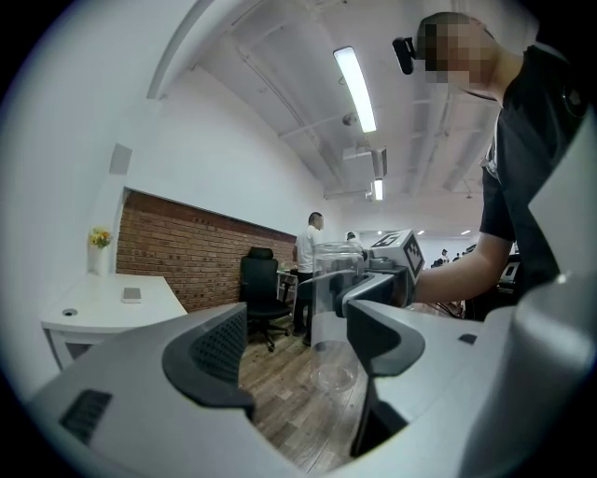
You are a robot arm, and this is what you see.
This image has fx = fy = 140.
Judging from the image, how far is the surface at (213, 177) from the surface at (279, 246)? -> 1.52 metres
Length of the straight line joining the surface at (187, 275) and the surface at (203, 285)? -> 0.21 metres
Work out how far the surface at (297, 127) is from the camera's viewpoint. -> 1.95 metres
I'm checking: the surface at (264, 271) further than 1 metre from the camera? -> yes
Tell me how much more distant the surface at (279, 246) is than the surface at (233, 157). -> 1.00 metres
